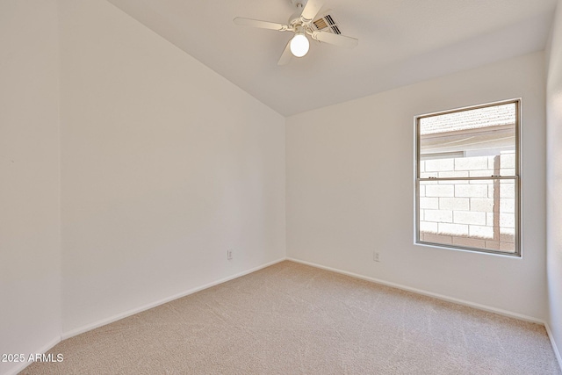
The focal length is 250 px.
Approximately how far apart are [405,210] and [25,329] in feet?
11.7

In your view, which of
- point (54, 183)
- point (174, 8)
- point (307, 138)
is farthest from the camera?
point (307, 138)

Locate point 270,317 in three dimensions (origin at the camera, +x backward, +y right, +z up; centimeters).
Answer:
(-234, -10, -123)

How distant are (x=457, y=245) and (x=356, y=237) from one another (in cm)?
112

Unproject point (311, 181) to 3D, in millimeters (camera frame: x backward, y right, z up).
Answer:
(-3873, 475, 96)

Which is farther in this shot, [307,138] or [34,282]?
[307,138]

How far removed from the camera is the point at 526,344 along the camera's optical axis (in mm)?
1917

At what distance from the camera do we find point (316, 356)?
1.80 meters

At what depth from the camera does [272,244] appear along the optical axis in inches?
157

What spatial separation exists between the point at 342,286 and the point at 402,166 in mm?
1649

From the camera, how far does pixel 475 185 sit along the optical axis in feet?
8.54

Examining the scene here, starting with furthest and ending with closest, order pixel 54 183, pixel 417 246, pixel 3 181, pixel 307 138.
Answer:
pixel 307 138, pixel 417 246, pixel 54 183, pixel 3 181

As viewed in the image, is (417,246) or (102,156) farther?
(417,246)

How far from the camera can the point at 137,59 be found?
2492 mm

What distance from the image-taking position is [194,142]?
9.70 feet

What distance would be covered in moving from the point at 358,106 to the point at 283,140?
4.47ft

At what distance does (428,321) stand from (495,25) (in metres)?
2.59

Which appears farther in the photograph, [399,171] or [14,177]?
[399,171]

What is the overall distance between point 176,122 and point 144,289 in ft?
5.93

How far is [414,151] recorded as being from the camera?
2918 mm

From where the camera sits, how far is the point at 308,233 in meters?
3.92

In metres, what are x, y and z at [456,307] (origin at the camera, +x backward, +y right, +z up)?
(-2.50, 1.77, -1.22)

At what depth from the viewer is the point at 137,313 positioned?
7.93ft
